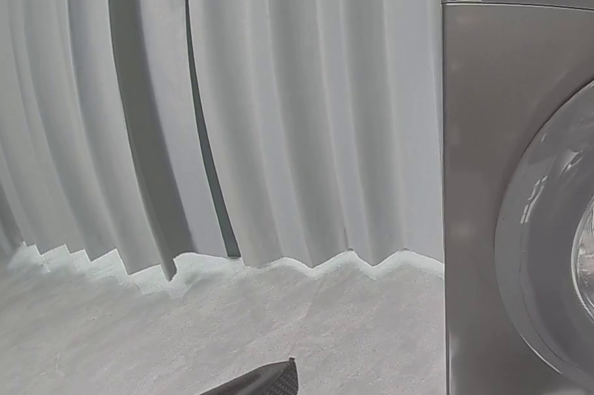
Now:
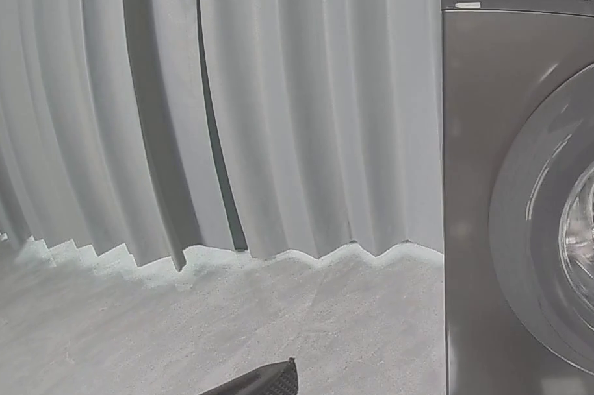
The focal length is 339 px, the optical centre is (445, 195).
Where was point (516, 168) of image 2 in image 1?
[527, 184]
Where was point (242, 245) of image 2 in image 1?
[234, 252]
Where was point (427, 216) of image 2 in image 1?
[426, 224]
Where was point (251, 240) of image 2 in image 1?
[244, 248]
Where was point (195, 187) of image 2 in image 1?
[185, 193]
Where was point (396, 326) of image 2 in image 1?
[393, 340]
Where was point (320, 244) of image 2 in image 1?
[314, 254]
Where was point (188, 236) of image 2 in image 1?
[179, 243]
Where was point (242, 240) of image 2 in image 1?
[234, 248]
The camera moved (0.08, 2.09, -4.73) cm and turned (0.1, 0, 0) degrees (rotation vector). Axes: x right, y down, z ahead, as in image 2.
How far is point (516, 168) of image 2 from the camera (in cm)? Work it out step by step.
Match in image 1: (527, 184)
Lens distortion: small
Without the rotation = (527, 184) rotated by (-0.1, 0, 0) degrees = (527, 185)
Parallax in y = 185 − 168 = 17 px
Pixels from centre = 185 − 195 = -10 px
Depth = (focal length × move down − pixels from centre × move ahead) ÷ parallax = (339 × 2.09 − (-10) × (-4.73)) ÷ 17 = (708.51 − 47.3) ÷ 17 = 661.21 ÷ 17 = 38.9 cm
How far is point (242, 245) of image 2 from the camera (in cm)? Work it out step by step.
Match in image 1: (234, 252)
Lens distortion: too large to triangulate
Depth ≈ 110.0 cm
